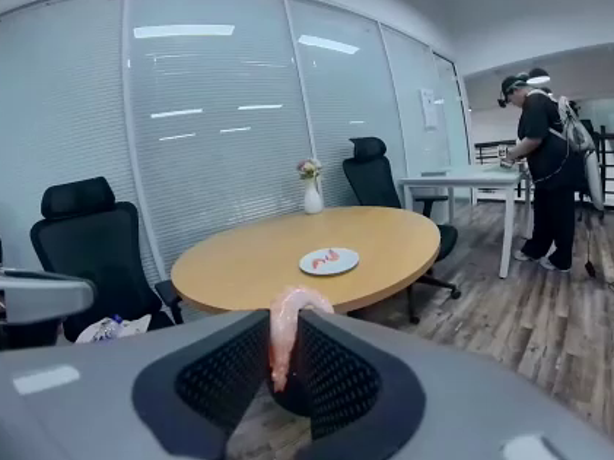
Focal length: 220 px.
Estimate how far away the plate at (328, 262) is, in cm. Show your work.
Physical span ≈ 15.2 cm
Opposite edges: (299, 261), (358, 261)
Span in pixels = 358 - 299 = 59 px
Distance from the camera = focal length · physical span / span in pixels = 220 · 15.2 / 59 = 56.7 cm
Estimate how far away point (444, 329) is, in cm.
99.2
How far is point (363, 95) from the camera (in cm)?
169.4
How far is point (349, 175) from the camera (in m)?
1.400
